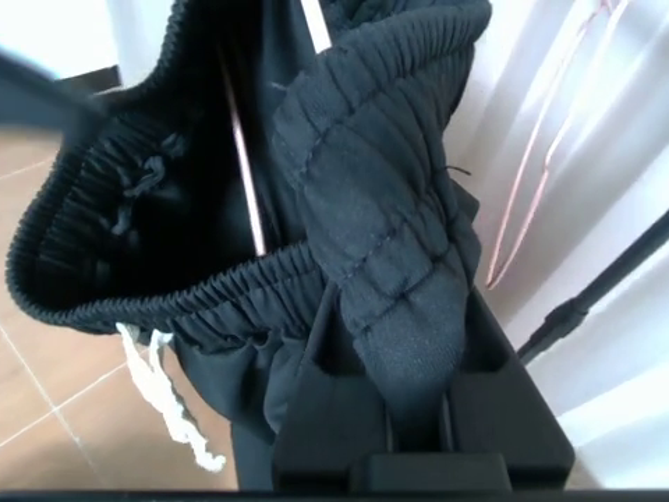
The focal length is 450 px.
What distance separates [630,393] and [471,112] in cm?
66.8

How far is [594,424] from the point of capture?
1018 mm

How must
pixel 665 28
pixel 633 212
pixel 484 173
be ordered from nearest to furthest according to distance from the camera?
pixel 665 28, pixel 633 212, pixel 484 173

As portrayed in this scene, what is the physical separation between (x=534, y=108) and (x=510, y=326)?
0.531 m

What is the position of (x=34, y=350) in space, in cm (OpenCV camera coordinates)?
(-78.7, 26.2, 120.6)

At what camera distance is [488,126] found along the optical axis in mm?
813

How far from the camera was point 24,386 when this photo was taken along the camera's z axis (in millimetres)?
1135

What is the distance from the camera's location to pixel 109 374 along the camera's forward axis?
1.227 metres

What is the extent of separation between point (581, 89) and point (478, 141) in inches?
8.44

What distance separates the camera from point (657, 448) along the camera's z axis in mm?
912

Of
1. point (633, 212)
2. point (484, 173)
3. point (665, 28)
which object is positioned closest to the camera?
point (665, 28)

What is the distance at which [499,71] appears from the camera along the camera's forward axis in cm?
74.5

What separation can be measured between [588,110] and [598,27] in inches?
4.97

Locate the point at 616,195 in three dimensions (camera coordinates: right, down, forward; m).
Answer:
(0.459, -0.089, 0.698)

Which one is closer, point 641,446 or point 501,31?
point 501,31

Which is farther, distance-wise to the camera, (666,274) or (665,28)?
(666,274)

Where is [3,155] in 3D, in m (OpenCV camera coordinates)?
(-1.138, -0.329, 1.586)

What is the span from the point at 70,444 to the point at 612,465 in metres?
1.306

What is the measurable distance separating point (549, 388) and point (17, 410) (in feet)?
4.215

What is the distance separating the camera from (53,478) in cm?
102.3

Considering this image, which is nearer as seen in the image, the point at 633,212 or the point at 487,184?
the point at 633,212

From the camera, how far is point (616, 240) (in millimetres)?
739

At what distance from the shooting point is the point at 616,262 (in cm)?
46.2
